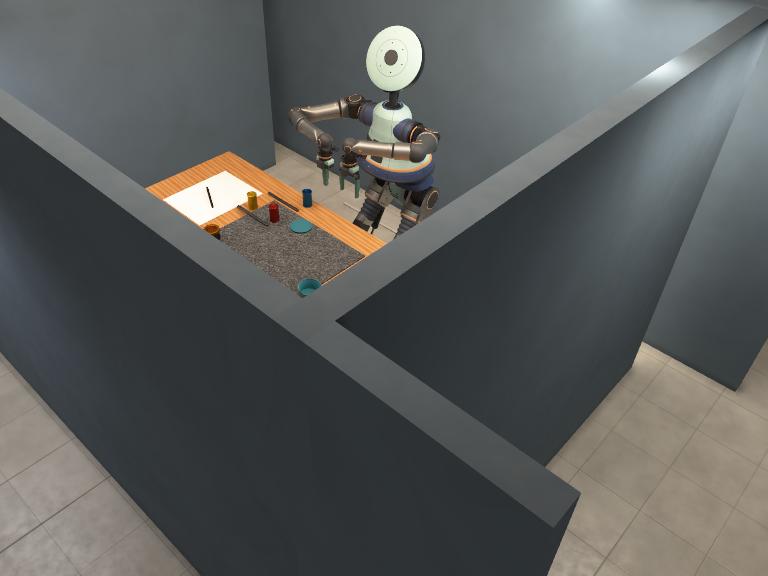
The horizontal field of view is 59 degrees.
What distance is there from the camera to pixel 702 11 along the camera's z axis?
2728 millimetres

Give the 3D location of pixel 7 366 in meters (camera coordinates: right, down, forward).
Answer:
(-1.920, 0.400, 3.447)

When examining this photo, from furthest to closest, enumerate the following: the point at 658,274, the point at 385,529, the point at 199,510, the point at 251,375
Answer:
the point at 658,274 > the point at 199,510 > the point at 251,375 > the point at 385,529

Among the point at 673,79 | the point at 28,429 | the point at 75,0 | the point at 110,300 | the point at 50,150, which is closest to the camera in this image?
the point at 50,150

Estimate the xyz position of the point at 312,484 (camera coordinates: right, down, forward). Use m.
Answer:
(-0.145, 0.398, 1.370)

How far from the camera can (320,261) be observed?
298.4 cm

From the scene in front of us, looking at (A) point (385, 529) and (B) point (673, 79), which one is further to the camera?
(B) point (673, 79)

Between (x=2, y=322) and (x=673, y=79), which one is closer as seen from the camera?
(x=673, y=79)

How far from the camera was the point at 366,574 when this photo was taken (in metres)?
1.405

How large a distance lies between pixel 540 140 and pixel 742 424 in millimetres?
1742

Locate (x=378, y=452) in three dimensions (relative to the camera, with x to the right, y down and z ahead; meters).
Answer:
(-0.009, 0.268, 1.100)

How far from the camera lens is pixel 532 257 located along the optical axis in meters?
1.694

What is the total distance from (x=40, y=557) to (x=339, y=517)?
1.965 meters

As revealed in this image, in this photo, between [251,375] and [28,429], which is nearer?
[251,375]

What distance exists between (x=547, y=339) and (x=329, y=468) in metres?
1.084

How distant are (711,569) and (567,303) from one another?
4.876 ft

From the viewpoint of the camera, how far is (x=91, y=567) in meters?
2.683

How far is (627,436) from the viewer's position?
324.8 centimetres

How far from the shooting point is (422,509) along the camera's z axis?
109.0cm

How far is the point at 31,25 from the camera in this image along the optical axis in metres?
3.271

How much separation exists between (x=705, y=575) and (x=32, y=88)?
383.0 centimetres

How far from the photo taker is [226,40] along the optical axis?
4.148m

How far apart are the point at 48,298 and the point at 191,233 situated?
114.2 cm
